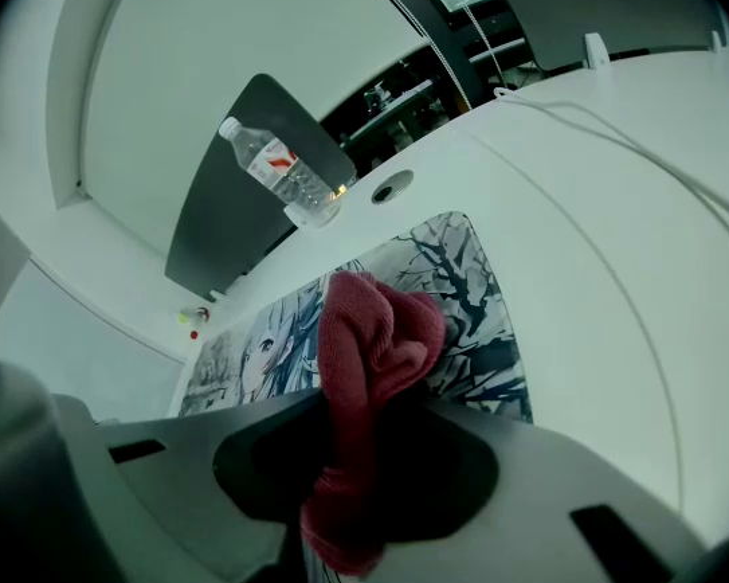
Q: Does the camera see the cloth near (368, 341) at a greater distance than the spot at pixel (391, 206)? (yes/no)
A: no
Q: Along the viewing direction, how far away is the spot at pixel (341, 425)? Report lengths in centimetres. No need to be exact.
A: 8 cm
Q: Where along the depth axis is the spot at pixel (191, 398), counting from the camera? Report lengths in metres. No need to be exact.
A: 0.39 m
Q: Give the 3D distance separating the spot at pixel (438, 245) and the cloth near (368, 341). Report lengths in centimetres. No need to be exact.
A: 10 cm
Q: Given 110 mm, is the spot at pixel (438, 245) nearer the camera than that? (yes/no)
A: no
